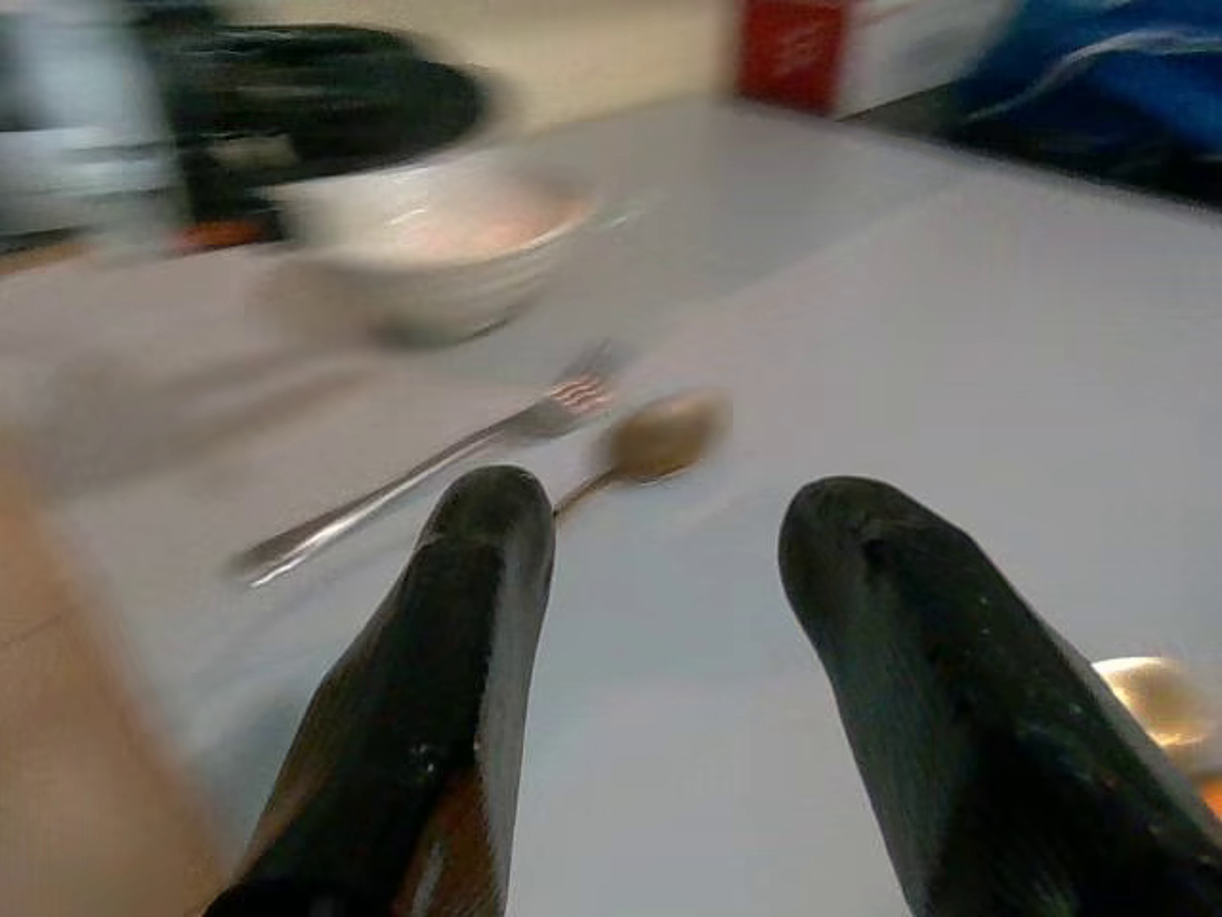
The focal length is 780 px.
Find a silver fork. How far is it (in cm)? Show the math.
Pixel: (579, 396)
Opposite edges: (248, 584), (614, 370)
Size in pixels = sqrt((614 - 248)^2 + (584 - 370)^2) = 424 px
Actual size: about 18.7 cm
Distance = focal length * actual size / size in pixels = 780 * 18.7 / 424 = 34.4 cm
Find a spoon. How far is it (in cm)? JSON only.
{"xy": [669, 434], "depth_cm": 33.8}
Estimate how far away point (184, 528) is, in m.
0.30
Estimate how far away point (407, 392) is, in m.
0.37
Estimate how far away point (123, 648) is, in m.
0.26
